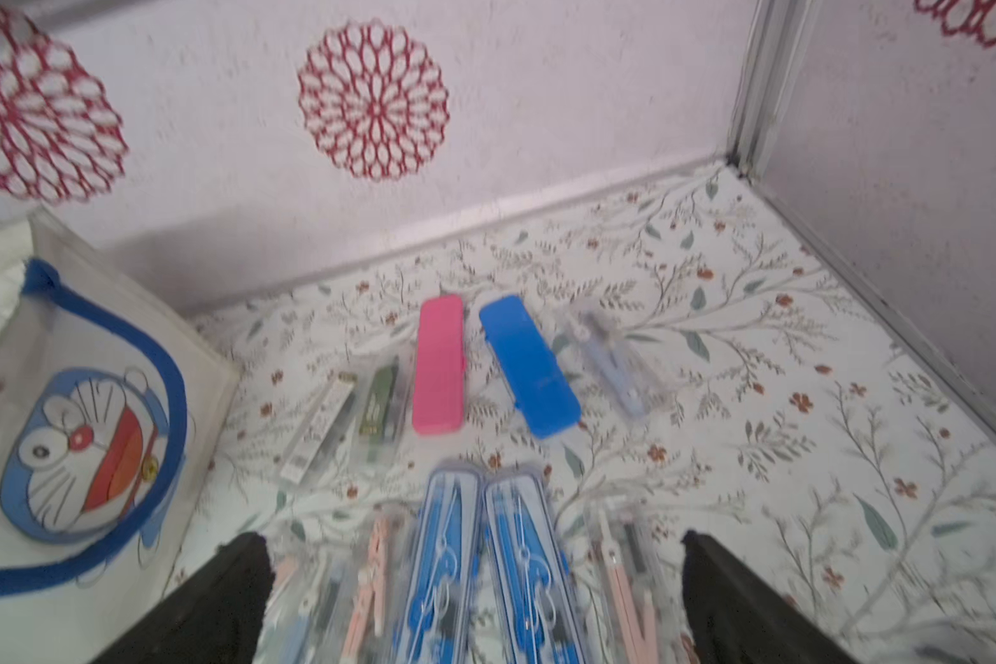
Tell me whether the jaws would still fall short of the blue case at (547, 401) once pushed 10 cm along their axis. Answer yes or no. Yes
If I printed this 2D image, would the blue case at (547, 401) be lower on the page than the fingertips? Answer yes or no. No
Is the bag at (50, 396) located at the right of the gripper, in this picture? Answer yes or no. No
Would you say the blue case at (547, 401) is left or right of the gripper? Right
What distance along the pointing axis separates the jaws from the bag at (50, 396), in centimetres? 18.4 cm
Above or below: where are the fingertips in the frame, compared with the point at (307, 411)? Below
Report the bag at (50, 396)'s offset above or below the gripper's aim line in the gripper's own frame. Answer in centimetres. 9.3 cm down
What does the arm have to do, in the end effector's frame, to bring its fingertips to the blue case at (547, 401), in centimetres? 6.3 cm to the right, 15.2 cm down, 26.2 cm forward
